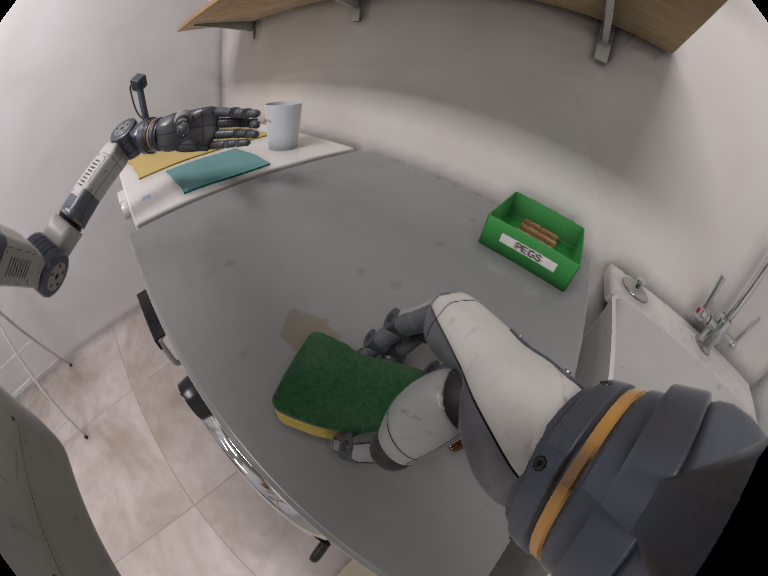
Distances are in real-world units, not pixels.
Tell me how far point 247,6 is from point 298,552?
1.66 meters

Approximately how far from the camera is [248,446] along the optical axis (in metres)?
0.16

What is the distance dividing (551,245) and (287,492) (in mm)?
496

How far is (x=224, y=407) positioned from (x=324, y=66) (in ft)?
2.74

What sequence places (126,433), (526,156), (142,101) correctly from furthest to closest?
(126,433) → (526,156) → (142,101)

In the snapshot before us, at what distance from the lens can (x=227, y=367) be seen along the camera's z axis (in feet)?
0.68

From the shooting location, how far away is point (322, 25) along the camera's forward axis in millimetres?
529

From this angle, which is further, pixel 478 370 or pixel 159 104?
pixel 159 104

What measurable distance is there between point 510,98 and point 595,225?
0.951 ft

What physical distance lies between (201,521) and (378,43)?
4.964 ft

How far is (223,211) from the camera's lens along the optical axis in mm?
381

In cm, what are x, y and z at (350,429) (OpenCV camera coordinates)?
(-2.0, 8.3, 15.1)

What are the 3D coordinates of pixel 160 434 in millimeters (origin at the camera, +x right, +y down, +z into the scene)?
(-889, 583, 762)

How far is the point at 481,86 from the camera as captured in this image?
1.404 feet

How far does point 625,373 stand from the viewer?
0.38 meters

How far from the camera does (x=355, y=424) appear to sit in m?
0.15

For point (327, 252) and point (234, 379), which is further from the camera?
point (327, 252)

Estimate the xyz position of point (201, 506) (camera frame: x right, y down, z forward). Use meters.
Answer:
(-0.636, 0.762, 0.622)

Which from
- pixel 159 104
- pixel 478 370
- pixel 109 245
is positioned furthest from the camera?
pixel 109 245

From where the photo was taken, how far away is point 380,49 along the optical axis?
19.55 inches

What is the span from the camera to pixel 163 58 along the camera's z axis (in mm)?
640

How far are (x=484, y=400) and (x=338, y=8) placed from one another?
2.890ft
